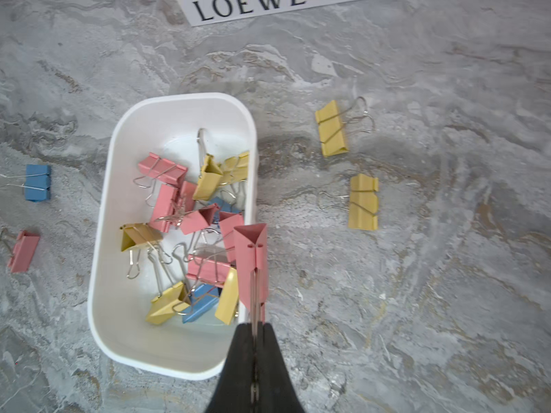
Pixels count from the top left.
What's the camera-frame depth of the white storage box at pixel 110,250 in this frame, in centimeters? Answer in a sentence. Relative to the camera, the white storage box at pixel 110,250 sits at a depth of 23.1 centimeters.
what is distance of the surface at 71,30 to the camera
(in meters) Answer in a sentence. The surface at 71,30 appears at a camera distance of 0.354 meters.
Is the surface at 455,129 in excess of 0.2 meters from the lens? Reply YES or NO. YES.
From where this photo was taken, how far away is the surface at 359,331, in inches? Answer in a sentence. The camera sees the surface at 359,331 at a depth of 9.4 inches.
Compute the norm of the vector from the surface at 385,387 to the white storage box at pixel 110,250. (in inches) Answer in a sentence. The distance from the surface at 385,387 to the white storage box at pixel 110,250 is 11.9 inches.
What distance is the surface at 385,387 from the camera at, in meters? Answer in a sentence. The surface at 385,387 sits 0.230 meters from the camera.
